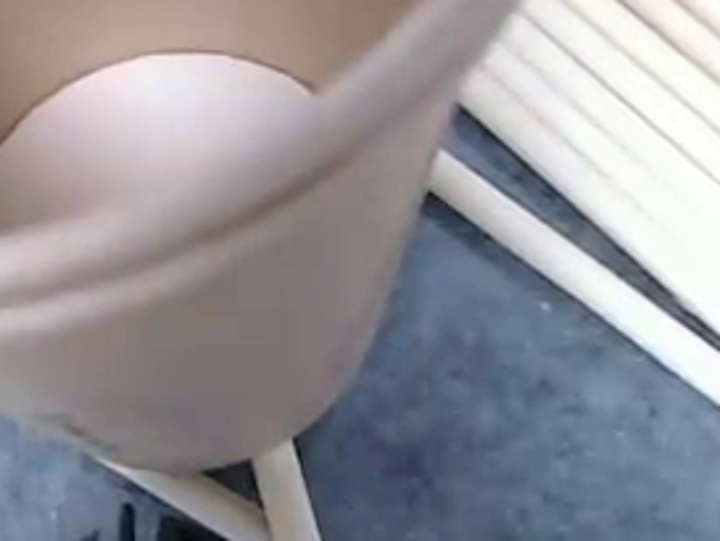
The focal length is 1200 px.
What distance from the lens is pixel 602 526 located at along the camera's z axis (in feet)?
0.46

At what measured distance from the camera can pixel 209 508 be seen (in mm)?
141

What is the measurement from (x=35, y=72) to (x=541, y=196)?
63 millimetres

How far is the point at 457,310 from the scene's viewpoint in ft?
0.47

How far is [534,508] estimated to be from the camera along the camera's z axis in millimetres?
140

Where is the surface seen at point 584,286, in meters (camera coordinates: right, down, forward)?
(0.025, 0.002, 0.140)

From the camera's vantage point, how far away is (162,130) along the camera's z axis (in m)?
0.15

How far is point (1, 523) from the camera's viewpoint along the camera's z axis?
0.14 meters

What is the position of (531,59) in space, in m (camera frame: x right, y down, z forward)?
(0.019, -0.024, 0.142)

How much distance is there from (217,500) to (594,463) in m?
0.04

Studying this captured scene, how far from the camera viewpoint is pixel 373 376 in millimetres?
140

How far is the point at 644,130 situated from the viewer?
0.14m

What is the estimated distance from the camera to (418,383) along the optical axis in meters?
0.14

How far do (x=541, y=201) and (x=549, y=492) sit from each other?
3.4cm

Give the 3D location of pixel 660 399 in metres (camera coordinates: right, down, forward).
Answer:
(0.035, 0.015, 0.144)

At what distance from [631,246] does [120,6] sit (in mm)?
66
